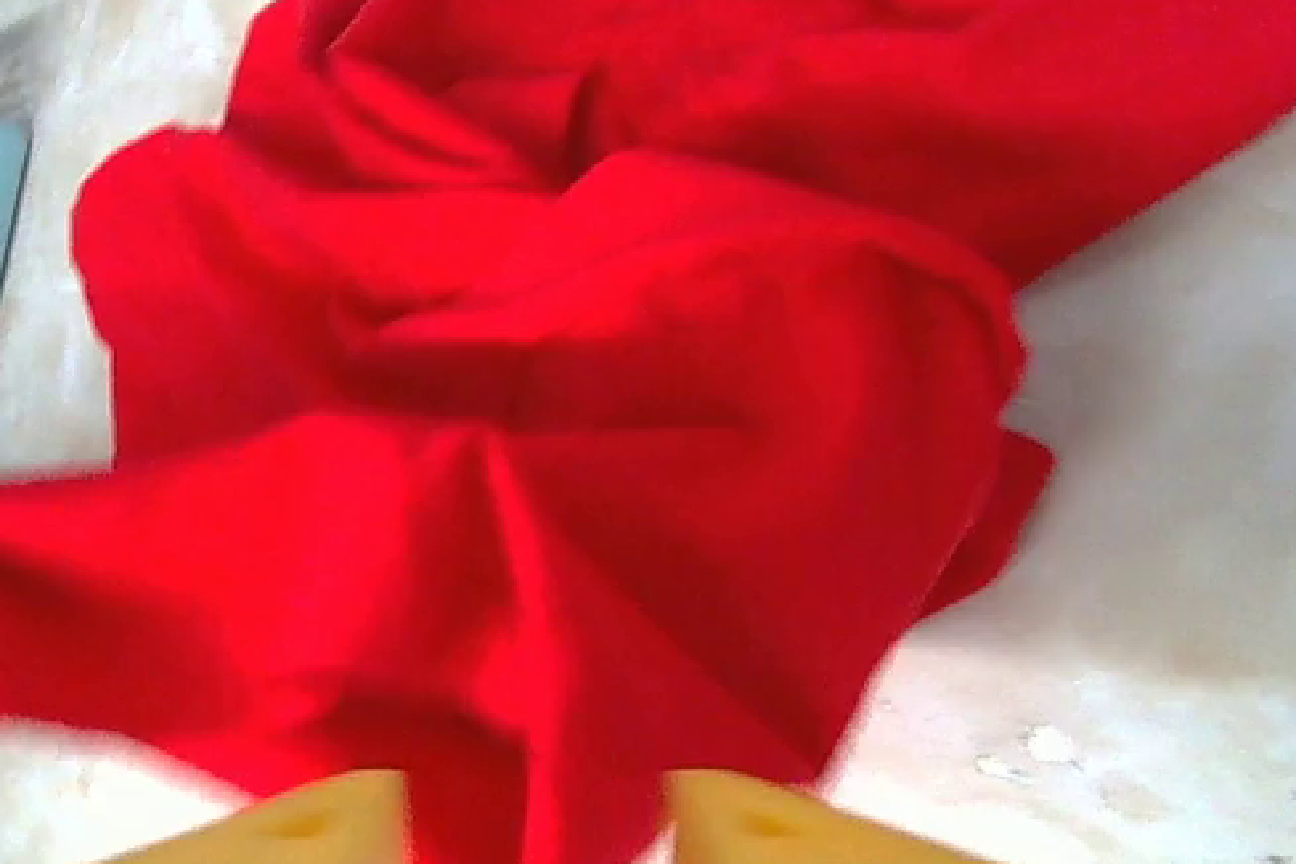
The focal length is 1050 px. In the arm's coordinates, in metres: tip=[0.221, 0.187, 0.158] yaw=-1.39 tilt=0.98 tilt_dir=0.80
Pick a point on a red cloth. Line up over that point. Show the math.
Red cloth: pixel (568, 356)
Spot straight below the gripper: (1023, 776)
Error right in the picture ≈ -0.048 m
Error up in the picture ≈ 0.076 m
Picture right, in the arm's axes = (cos(yaw), sin(yaw)) = (cos(-1.39), sin(-1.39)) = (0.180, -0.984)
Picture up, in the arm's axes = (-sin(yaw), cos(yaw)) = (0.984, 0.180)
Move = error right · picture right + error up · picture up = -0.048 · (0.180, -0.984) + 0.076 · (0.984, 0.180) = (0.066, 0.061) m
Target = tip + move = (0.221, 0.187) + (0.066, 0.061) = (0.287, 0.248) m
Length of the move = √(0.066² + 0.061²) = 0.090 m
Already lined up (within 0.02 m)? 0.090 ≥ 0.02, so no
